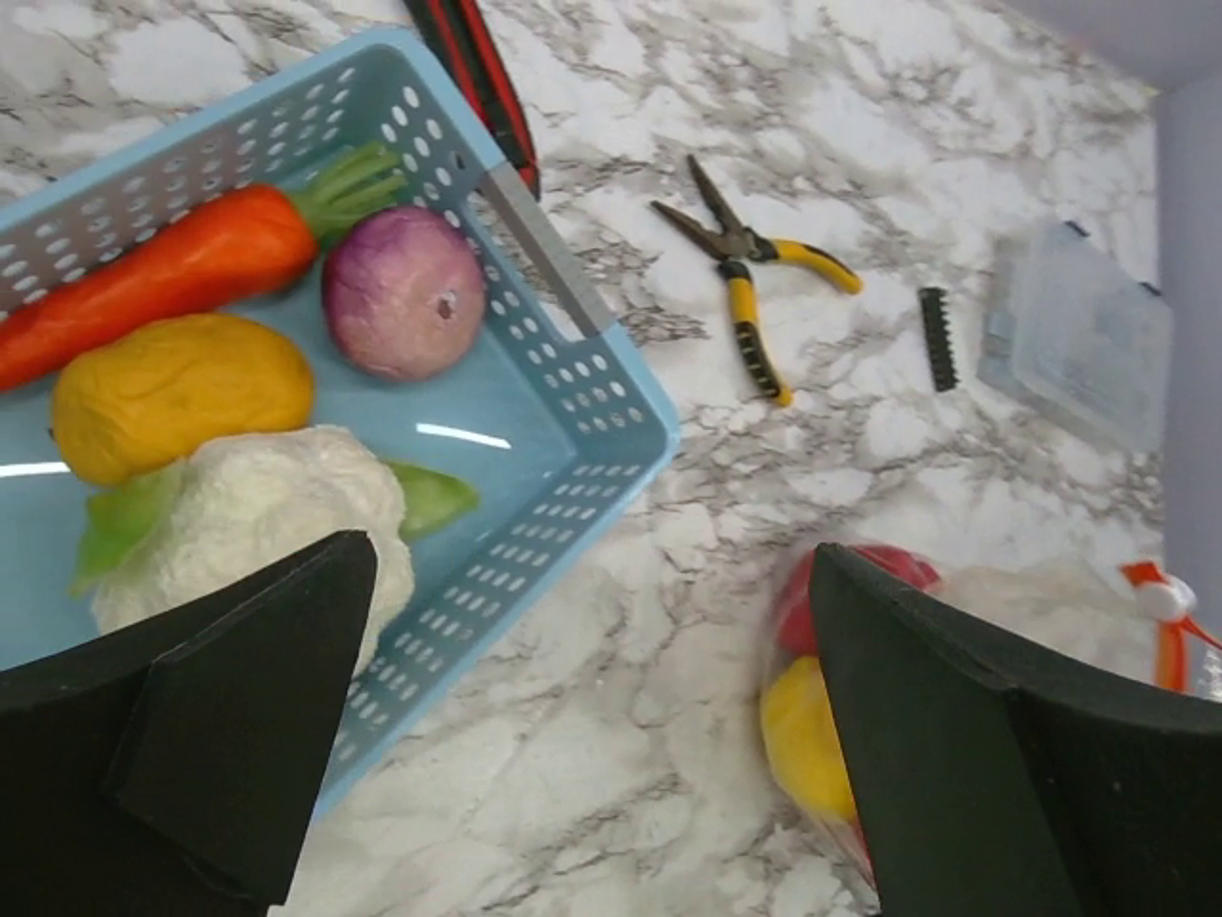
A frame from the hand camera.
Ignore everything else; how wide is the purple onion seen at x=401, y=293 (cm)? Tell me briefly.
The purple onion seen at x=401, y=293 is approximately 6.8cm in width.
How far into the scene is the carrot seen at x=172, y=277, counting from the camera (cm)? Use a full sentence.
The carrot seen at x=172, y=277 lies at roughly 28.3cm from the camera.
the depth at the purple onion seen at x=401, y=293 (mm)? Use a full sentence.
The z-distance from the camera to the purple onion seen at x=401, y=293 is 298mm.
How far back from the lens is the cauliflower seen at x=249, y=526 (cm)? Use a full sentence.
In this image, the depth of the cauliflower seen at x=249, y=526 is roughly 24.6cm.
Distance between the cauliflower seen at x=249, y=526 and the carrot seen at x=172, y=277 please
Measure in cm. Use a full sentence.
The straight-line distance between the cauliflower seen at x=249, y=526 and the carrot seen at x=172, y=277 is 11.0cm.
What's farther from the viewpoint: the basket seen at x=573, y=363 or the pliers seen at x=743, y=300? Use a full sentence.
Of the basket seen at x=573, y=363 and the pliers seen at x=743, y=300, the one with the larger depth is the pliers.
